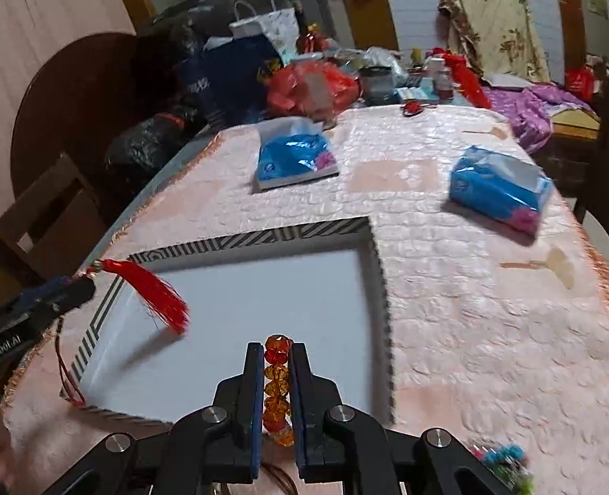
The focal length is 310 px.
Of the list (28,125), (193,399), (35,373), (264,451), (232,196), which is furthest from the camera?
(28,125)

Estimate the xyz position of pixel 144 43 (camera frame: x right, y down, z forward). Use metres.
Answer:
(-0.701, -0.982, 1.089)

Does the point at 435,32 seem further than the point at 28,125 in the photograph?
Yes

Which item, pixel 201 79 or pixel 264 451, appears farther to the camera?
pixel 201 79

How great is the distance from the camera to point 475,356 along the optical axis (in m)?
0.23

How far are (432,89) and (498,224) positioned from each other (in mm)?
603

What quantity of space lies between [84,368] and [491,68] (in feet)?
9.93

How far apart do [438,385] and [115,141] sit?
101.4cm

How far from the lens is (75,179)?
0.79m

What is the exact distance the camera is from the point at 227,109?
0.83 meters

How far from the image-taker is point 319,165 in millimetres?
486

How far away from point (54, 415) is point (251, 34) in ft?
3.61

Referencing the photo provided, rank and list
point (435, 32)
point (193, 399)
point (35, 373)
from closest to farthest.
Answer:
point (193, 399) → point (35, 373) → point (435, 32)

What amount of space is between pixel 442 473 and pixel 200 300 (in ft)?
1.08

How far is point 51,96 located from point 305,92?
0.94m

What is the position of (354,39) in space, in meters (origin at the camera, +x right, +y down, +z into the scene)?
(0.465, -1.754, 2.187)

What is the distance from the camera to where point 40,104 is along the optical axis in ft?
2.37

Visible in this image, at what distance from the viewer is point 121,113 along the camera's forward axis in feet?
3.53

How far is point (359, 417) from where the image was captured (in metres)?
0.07

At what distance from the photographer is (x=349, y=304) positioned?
11.71 inches

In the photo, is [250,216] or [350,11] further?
[350,11]

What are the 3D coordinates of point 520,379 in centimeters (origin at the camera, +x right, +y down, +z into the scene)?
(18.6, 10.4, 20.0)

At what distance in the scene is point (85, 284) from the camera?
0.18m
